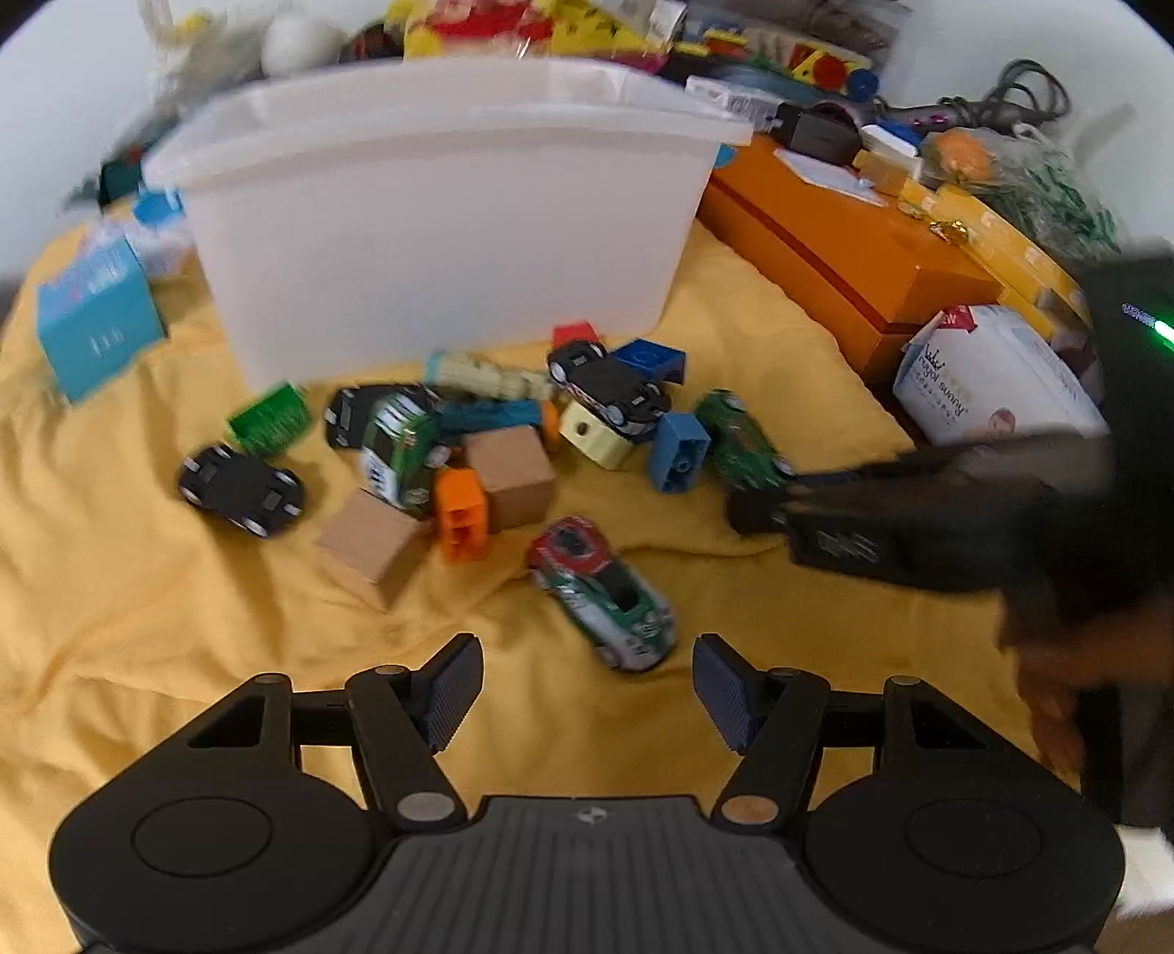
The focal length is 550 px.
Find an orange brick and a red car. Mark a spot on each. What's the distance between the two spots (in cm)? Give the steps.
Orange brick: at (464, 514), depth: about 19.6 cm
Red car: at (597, 585), depth: about 19.3 cm
Gap in the image plane: about 5.4 cm
Depth gap = 19.6 - 19.3 = 0.3 cm
Straight-line distance = sqrt(gap in the image plane^2 + depth gap^2) = sqrt(5.4^2 + 0.3^2) = 5.4 cm
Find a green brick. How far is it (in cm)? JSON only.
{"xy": [266, 419], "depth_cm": 21.4}
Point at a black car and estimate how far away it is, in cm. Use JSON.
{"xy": [242, 487], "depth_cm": 19.6}
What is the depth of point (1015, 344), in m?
0.25
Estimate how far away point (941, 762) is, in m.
0.06
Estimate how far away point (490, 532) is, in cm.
21.5
